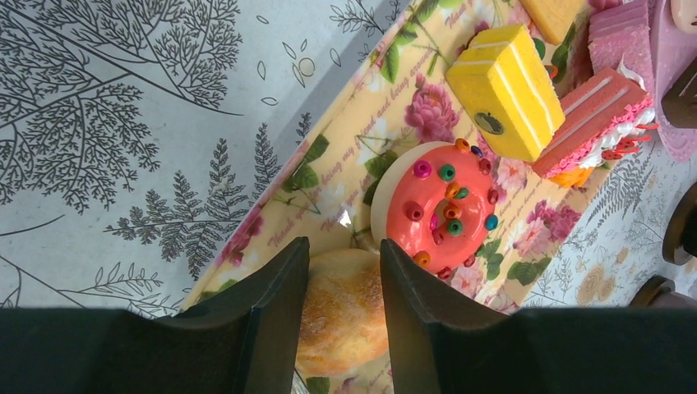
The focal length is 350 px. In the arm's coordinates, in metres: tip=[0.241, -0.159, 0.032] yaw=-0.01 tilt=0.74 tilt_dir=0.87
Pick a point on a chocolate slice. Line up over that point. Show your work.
Chocolate slice: pixel (678, 102)
Spot straight below the gripper: (320, 226)
Gap right in the picture ≈ 0.326 m
Gap up in the picture ≈ 0.050 m
Picture right, in the arm's axes = (cos(yaw), sin(yaw)) = (cos(-0.01), sin(-0.01)) = (1.000, -0.010)
Picture up, in the arm's axes = (-sin(yaw), cos(yaw)) = (0.010, 1.000)
Move = gap right × picture right + gap up × picture up = 0.326 × (1.000, -0.010) + 0.050 × (0.010, 1.000) = (0.327, 0.047) m
Target = tip + move = (0.241, -0.159) + (0.327, 0.047) = (0.568, -0.112) m
Length of the move = √(0.327² + 0.047²) = 0.330 m
Lined up already (within 0.02 m)? 0.330 ≥ 0.02, so no
